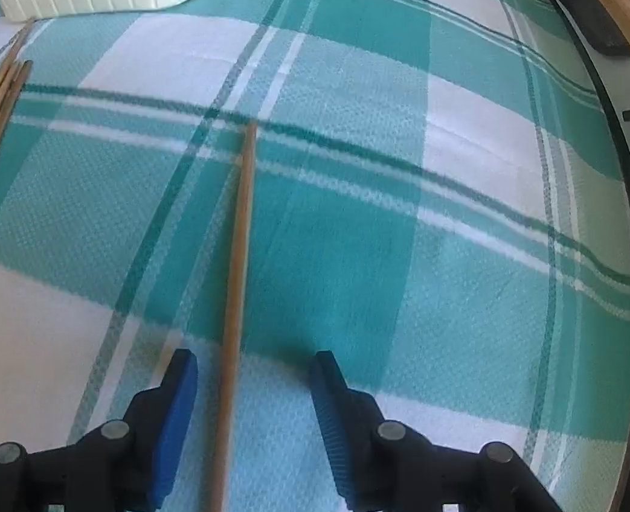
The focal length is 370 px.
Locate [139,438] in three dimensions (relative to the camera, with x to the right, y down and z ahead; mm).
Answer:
(-38, 42, 70)

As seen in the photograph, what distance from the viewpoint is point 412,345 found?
136 millimetres

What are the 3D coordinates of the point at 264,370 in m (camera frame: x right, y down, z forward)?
(-0.017, 0.040, 0.124)

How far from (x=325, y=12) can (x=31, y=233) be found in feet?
0.685

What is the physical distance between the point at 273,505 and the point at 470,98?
8.82 inches

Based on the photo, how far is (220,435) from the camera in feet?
0.372

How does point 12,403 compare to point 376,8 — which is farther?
point 376,8

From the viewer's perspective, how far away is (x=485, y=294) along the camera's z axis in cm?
14.9

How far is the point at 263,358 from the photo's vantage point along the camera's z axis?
125 millimetres

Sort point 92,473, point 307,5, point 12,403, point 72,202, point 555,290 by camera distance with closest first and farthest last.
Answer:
point 92,473, point 12,403, point 72,202, point 555,290, point 307,5

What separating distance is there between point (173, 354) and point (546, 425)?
0.542 ft

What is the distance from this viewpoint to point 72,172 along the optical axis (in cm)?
13.6

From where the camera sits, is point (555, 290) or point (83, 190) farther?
point (555, 290)

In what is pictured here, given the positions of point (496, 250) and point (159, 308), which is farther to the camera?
point (496, 250)

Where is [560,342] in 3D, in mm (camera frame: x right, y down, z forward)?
(122, 40, 149)

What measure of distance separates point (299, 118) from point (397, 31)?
0.358 ft

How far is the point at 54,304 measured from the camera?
0.116 metres

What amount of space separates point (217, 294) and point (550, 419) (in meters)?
0.160

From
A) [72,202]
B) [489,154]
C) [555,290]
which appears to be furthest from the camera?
[489,154]

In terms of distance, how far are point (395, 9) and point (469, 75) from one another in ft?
0.232

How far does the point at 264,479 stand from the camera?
0.364ft

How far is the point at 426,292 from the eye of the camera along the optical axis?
5.69 inches

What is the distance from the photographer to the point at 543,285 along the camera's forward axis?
0.157m
